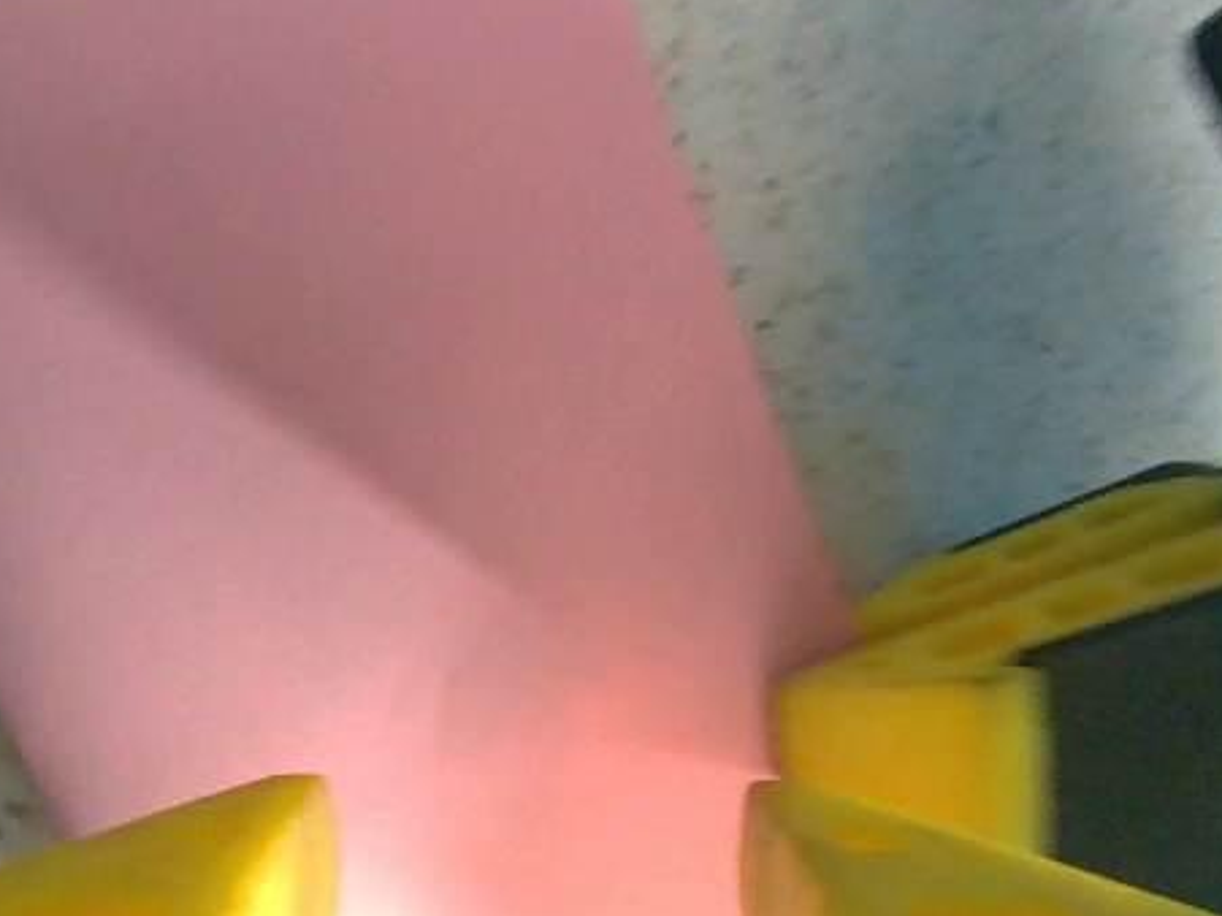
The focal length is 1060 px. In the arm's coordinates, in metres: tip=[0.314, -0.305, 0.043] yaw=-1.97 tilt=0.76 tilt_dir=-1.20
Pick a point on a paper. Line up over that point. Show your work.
Paper: at (280, 318)
Where the gripper would land: (373, 752)
Error right in the image ~ -0.012 m
Error up in the image ~ 0.048 m
Image right, in the arm's axes = (cos(yaw), sin(yaw)) = (cos(-1.97), sin(-1.97)) = (-0.389, -0.921)
Image up, in the arm's axes = (-sin(yaw), cos(yaw)) = (0.921, -0.389)
Move = error right * image right + error up * image up = -0.012 * (-0.389, -0.921) + 0.048 * (0.921, -0.389) = (0.049, -0.008) m
New position = tip + move = (0.314, -0.305) + (0.049, -0.008) = (0.363, -0.313) m
Length of the move = sqrt(0.049**2 + (-0.008)**2) = 0.050 m
Lined up before moving (within 0.02 m)? 0.050 >= 0.02, so no
